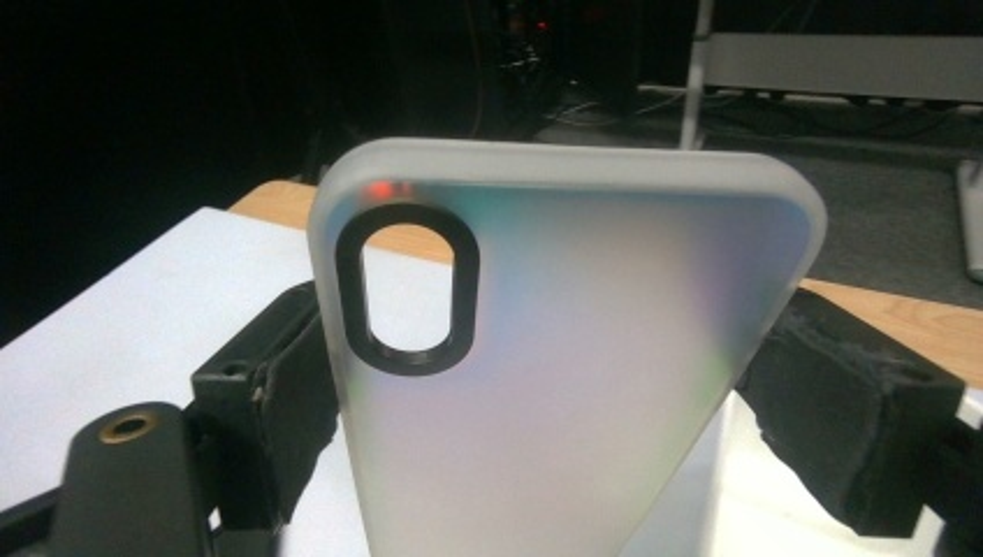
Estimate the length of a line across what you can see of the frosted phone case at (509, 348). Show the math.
Real size: about 6.4 cm
Endpoints: (330, 348), (756, 348)
Apparent size = 756 - 330 = 426 px
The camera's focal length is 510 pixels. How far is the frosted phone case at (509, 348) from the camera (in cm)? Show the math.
Distance = focal length * real size / apparent size = 510 * 6.4 / 426 = 7.7 cm
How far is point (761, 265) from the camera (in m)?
0.066
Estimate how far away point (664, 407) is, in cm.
8.4
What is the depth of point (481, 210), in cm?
6.0
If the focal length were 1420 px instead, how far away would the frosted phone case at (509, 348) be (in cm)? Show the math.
Distance = focal length * real size / apparent size = 1420 * 6.4 / 426 = 21.3 cm
